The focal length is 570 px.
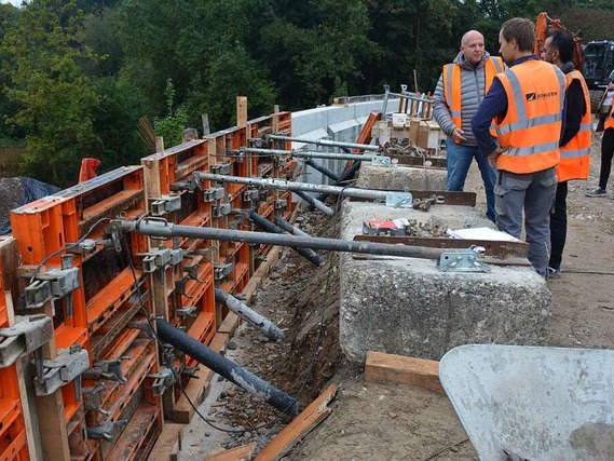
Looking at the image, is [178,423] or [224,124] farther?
[224,124]

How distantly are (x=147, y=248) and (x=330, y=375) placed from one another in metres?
1.58

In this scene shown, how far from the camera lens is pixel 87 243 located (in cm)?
304

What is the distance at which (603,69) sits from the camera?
24.5 metres

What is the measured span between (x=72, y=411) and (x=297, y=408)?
164 centimetres

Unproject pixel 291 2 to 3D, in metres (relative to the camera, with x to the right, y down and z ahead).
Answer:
(-0.94, -14.18, 35.32)

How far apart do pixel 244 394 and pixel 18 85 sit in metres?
34.5

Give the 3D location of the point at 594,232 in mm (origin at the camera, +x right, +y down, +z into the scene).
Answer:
(3485, 26, 6866)

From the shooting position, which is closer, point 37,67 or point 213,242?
point 213,242

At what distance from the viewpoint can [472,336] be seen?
3043 mm

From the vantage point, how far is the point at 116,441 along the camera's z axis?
3.73 meters

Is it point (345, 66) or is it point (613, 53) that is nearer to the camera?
point (613, 53)

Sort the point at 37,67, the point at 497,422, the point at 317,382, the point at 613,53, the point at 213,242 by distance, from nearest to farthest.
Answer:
the point at 497,422 < the point at 317,382 < the point at 213,242 < the point at 613,53 < the point at 37,67

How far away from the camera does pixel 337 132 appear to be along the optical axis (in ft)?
46.7

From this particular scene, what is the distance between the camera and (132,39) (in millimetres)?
33488

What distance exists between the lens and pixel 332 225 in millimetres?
8756

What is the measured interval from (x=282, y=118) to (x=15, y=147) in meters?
30.6

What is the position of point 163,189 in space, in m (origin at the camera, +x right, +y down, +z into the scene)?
(-1.14, -0.33, 4.50)

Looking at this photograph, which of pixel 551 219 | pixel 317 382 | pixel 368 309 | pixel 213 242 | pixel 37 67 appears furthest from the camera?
pixel 37 67

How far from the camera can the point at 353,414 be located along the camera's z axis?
2911mm

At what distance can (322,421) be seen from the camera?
10.2ft

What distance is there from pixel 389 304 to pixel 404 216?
1.28 m

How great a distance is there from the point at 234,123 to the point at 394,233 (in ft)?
87.3
